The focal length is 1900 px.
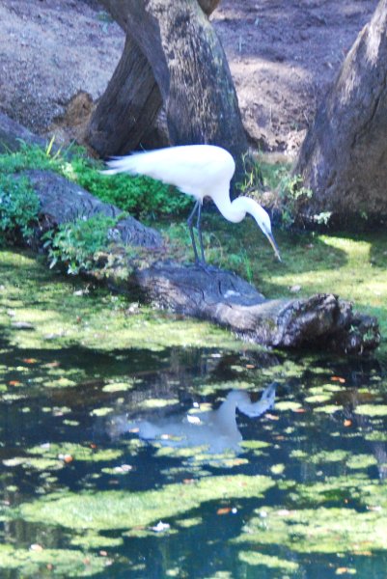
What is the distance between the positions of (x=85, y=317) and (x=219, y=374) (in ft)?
6.48

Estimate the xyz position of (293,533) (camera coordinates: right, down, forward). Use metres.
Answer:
(0.35, 0.85, 6.59)

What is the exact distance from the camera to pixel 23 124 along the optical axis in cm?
1939

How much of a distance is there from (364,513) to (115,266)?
6334 mm

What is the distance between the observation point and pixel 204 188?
44.1 feet

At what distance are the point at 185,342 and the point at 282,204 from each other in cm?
499

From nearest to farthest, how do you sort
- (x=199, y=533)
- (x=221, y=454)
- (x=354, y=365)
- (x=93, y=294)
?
(x=199, y=533) < (x=221, y=454) < (x=354, y=365) < (x=93, y=294)

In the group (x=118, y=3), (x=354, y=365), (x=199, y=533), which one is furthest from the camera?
(x=118, y=3)

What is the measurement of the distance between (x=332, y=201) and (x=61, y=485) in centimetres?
825

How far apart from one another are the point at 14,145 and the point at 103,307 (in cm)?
504

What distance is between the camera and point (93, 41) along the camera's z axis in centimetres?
2291

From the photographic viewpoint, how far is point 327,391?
9.47 meters

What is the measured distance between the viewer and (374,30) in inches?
558

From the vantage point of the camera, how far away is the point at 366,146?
47.6 ft

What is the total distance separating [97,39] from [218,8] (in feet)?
14.9

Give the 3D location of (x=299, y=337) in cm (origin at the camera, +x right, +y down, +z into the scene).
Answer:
(58, 26, 1048)

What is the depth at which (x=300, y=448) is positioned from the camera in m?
8.09

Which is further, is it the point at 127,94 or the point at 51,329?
the point at 127,94

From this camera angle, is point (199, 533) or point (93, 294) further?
point (93, 294)

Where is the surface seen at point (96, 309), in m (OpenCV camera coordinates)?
(-0.61, 0.13, 12.11)

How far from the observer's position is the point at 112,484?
732cm

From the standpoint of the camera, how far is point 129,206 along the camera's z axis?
16500 mm

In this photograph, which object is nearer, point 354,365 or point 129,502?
point 129,502
